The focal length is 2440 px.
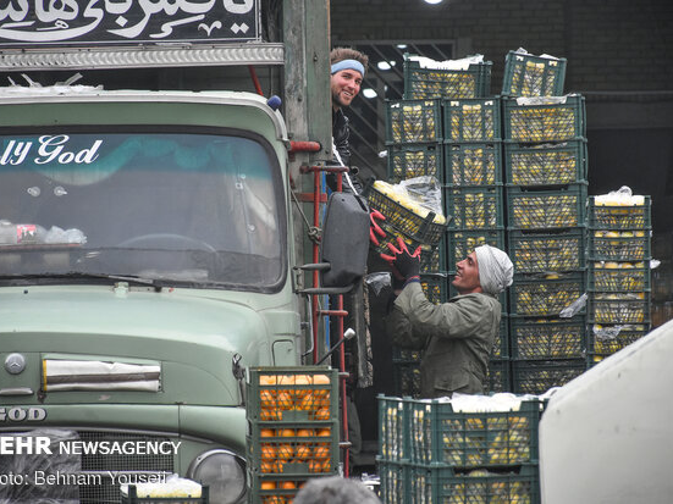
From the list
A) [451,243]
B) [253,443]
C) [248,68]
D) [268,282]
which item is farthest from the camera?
[451,243]

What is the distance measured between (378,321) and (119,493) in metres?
11.9

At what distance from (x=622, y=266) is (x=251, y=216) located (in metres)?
7.67

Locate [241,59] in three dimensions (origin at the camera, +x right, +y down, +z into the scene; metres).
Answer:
(-0.50, -1.02, 12.87)

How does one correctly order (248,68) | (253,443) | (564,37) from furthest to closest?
(564,37)
(248,68)
(253,443)

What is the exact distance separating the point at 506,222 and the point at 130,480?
9851 mm

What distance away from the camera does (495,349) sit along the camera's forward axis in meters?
19.4

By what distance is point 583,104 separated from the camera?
777 inches

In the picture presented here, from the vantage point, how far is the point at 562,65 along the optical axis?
20.5 metres

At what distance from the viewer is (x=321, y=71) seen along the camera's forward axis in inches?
529

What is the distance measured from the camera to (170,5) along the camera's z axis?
43.6ft

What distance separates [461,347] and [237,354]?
212 inches

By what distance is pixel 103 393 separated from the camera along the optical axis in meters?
10.3

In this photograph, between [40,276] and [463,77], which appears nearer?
[40,276]

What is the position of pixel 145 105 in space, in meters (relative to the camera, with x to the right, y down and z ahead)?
(-0.99, -0.76, 12.65)

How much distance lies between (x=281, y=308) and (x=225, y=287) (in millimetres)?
478

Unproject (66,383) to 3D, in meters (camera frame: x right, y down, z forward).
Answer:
(-1.13, 0.55, 10.26)

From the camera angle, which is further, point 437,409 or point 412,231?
point 412,231

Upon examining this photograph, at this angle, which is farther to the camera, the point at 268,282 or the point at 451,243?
the point at 451,243

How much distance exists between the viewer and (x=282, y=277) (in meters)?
12.2

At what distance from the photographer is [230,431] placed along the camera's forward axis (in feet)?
34.0

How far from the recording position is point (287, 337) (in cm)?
1239

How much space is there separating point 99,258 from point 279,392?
188 cm
